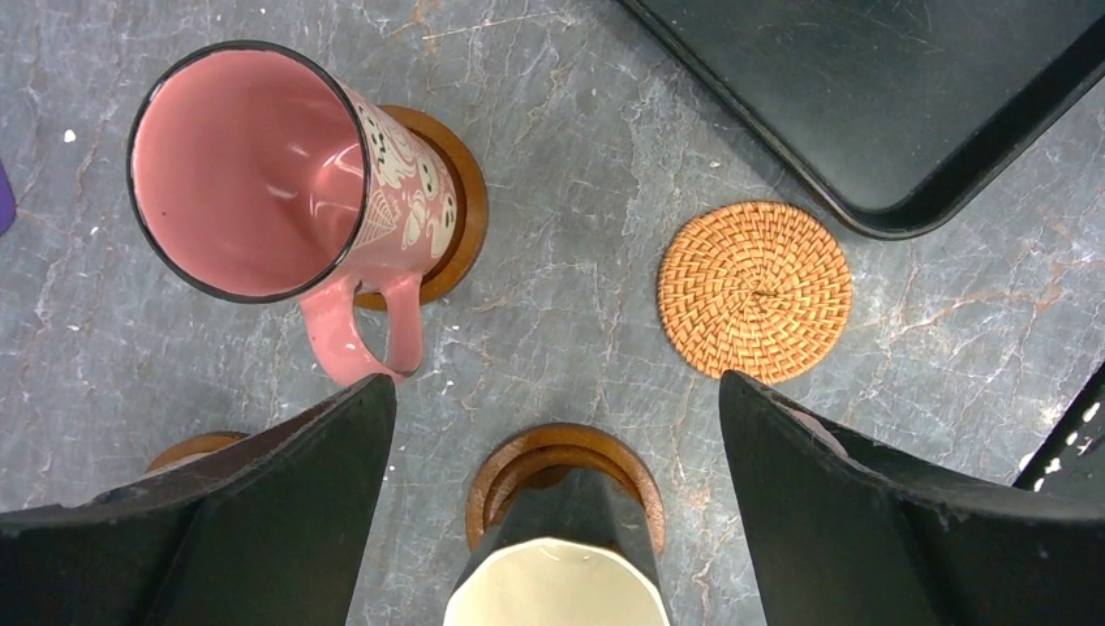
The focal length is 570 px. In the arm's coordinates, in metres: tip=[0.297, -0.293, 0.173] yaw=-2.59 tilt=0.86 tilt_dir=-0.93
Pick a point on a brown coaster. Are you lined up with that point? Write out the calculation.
Brown coaster: at (465, 209)
Going straight down, the gripper lands at: (587, 340)
Gap right in the picture ≈ -0.061 m
Gap up in the picture ≈ 0.070 m
Picture right, in the arm's axes = (cos(yaw), sin(yaw)) = (cos(-2.59), sin(-2.59)) = (-0.852, -0.524)
Picture up, in the arm's axes = (-sin(yaw), cos(yaw)) = (0.524, -0.852)
Move = gap right × picture right + gap up × picture up = -0.061 × (-0.852, -0.524) + 0.070 × (0.524, -0.852) = (0.089, -0.028) m
Target = tip + move = (0.297, -0.293) + (0.089, -0.028) = (0.386, -0.321) m
Length of the move = √(0.089² + (-0.028)²) = 0.093 m
Lined up (within 0.02 m)? 0.093 ≥ 0.02, so no
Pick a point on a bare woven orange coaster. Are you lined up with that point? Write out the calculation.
Bare woven orange coaster: at (755, 290)
Going straight down, the gripper lands at: (587, 340)
Gap right in the picture ≈ 0.089 m
Gap up in the picture ≈ 0.026 m
Picture right, in the arm's axes = (cos(yaw), sin(yaw)) = (cos(-2.59), sin(-2.59)) = (-0.852, -0.524)
Picture up, in the arm's axes = (-sin(yaw), cos(yaw)) = (0.524, -0.852)
Move = gap right × picture right + gap up × picture up = 0.089 × (-0.852, -0.524) + 0.026 × (0.524, -0.852) = (-0.062, -0.069) m
Target = tip + move = (0.297, -0.293) + (-0.062, -0.069) = (0.235, -0.362) m
Length of the move = √((-0.062)² + (-0.069)²) = 0.093 m
Lined up (within 0.02 m)? 0.093 ≥ 0.02, so no
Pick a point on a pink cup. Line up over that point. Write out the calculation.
Pink cup: at (248, 170)
Going straight down, the gripper lands at: (587, 340)
Gap right in the picture ≈ -0.140 m
Gap up in the picture ≈ 0.079 m
Picture right, in the arm's axes = (cos(yaw), sin(yaw)) = (cos(-2.59), sin(-2.59)) = (-0.852, -0.524)
Picture up, in the arm's axes = (-sin(yaw), cos(yaw)) = (0.524, -0.852)
Move = gap right × picture right + gap up × picture up = -0.140 × (-0.852, -0.524) + 0.079 × (0.524, -0.852) = (0.161, 0.006) m
Target = tip + move = (0.297, -0.293) + (0.161, 0.006) = (0.458, -0.287) m
Length of the move = √(0.161² + 0.006²) = 0.161 m
Already lined up (within 0.02 m)? 0.161 ≥ 0.02, so no
